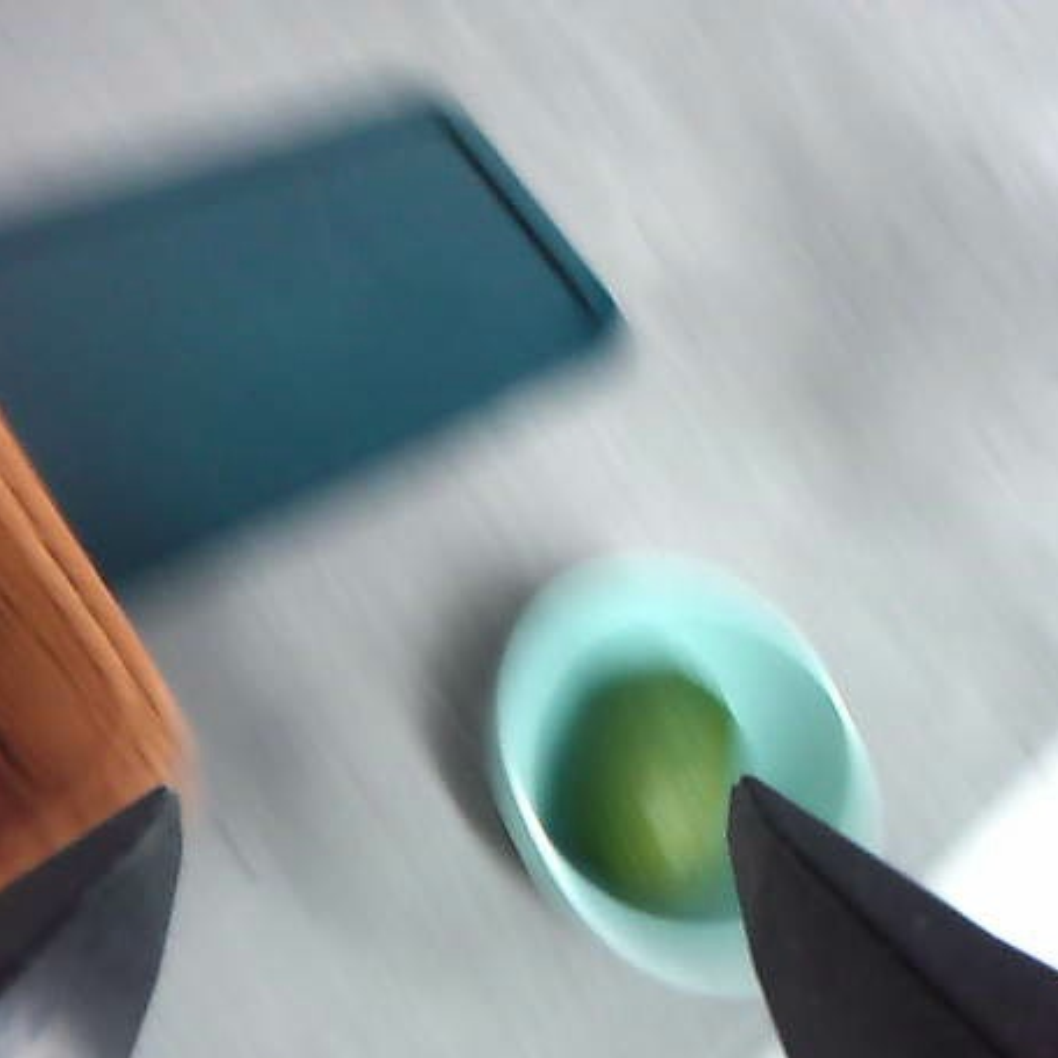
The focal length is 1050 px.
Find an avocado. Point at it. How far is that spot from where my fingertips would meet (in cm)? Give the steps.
Where the fingertips would meet: at (467, 813), depth: about 12.3 cm
Avocado: at (647, 782), depth: about 31.6 cm
Forward = object depth - fingertip depth = 31.6 - 12.3 = 19.3 cm
Right of the fingertips: about 5.5 cm
Down from the fingertips: about 3.7 cm
Total distance = sqrt(forward^2 + right^2 + down^2) = sqrt(19.3^2 + 5.5^2 + 3.7^2) = 20.4 cm
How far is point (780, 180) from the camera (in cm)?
53.2
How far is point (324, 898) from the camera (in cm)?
31.7
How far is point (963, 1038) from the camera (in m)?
0.075
